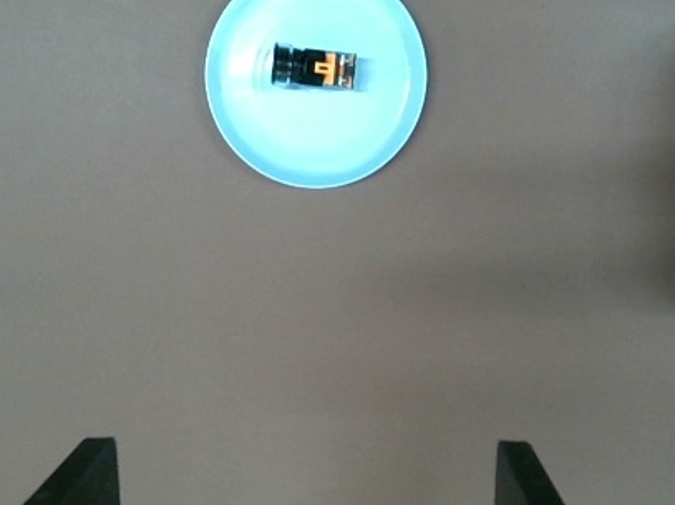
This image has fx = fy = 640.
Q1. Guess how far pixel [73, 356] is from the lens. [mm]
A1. Depth: 609 mm.

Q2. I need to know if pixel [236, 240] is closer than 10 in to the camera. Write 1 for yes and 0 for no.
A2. 0

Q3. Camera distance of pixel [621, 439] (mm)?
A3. I'd estimate 620 mm.

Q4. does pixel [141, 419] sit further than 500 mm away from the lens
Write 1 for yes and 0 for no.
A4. 1

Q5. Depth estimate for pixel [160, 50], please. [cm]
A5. The depth is 55 cm.

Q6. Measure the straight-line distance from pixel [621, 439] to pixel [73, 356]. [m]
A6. It comes to 0.53 m.

